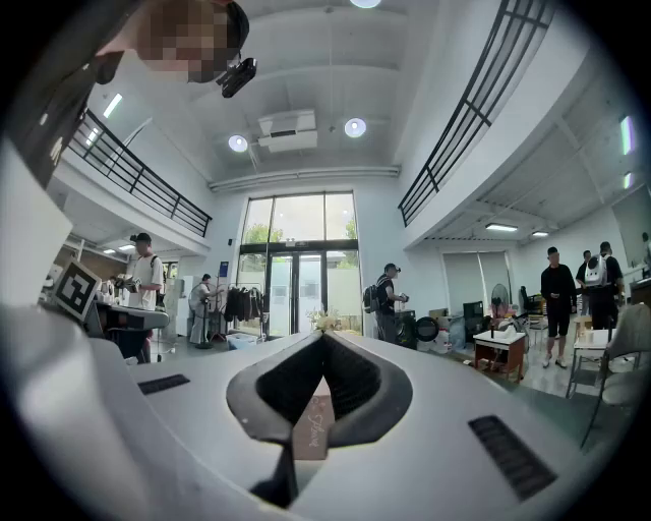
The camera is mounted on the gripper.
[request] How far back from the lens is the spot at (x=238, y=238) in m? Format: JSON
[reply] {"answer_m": 4.10}
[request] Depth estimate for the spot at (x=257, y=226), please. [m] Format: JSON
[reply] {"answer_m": 4.46}
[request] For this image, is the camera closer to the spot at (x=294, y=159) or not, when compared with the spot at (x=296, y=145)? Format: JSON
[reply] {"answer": false}
